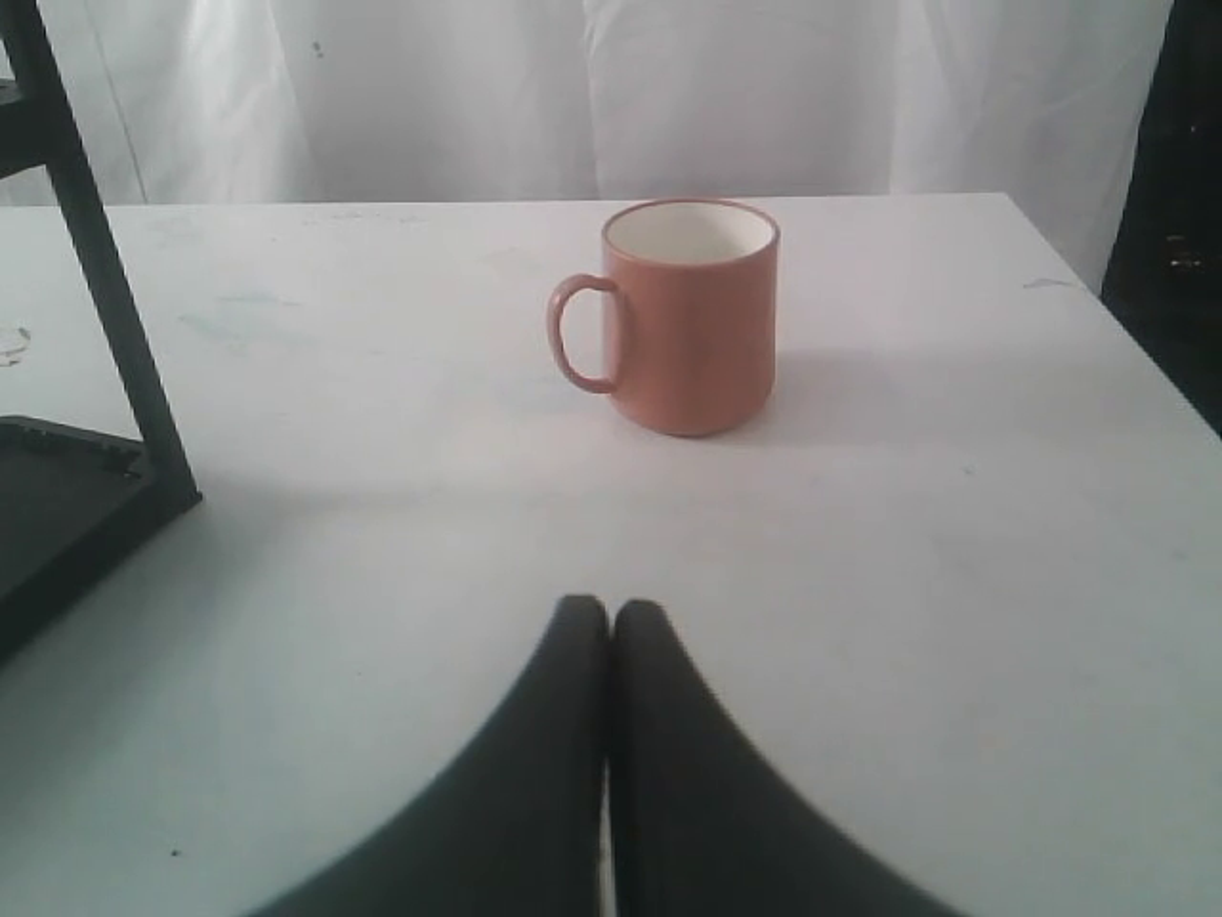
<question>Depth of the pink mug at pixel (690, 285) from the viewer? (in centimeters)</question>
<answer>I'd estimate 40.7 cm.</answer>
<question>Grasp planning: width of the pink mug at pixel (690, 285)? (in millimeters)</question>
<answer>I'd estimate 105 mm.</answer>
